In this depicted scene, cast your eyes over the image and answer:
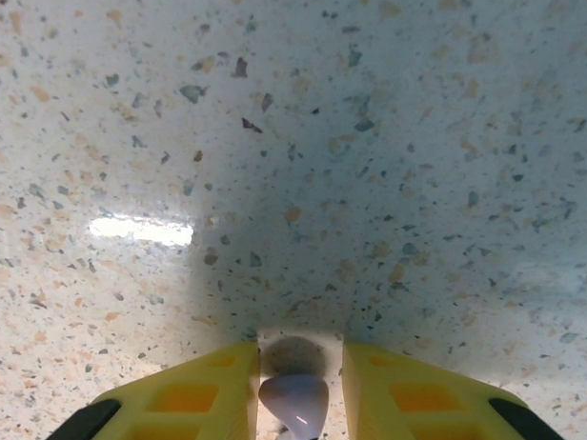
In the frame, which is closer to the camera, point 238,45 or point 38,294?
point 238,45

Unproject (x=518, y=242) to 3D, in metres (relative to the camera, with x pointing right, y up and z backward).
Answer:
(0.046, -0.005, -0.076)

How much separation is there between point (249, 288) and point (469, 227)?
49 millimetres

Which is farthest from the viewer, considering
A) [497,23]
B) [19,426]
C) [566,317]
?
[19,426]

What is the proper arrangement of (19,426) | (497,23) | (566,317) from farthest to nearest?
(19,426) → (566,317) → (497,23)

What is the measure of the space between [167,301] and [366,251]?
0.047 meters

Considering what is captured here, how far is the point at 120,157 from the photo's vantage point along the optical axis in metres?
0.073

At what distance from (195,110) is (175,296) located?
0.141ft

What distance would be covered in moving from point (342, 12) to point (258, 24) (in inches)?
0.55

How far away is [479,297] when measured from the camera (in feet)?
0.269

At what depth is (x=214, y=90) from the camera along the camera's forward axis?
6.7cm

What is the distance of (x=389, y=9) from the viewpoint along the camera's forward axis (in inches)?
2.38

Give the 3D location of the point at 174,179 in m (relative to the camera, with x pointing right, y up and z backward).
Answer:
(-0.024, 0.008, -0.075)

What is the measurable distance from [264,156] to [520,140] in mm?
48

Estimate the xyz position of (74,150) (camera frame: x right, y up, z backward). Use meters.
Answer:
(-0.043, 0.014, -0.073)

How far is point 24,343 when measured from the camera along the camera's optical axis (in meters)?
0.096

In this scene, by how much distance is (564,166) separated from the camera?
0.069 meters

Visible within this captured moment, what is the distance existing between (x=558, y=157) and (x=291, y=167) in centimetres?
5.0

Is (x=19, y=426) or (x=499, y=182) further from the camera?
(x=19, y=426)

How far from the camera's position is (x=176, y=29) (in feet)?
0.208

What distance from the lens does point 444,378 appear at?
0.070m

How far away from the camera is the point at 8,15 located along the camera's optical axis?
0.210 feet

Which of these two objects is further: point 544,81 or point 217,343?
point 217,343
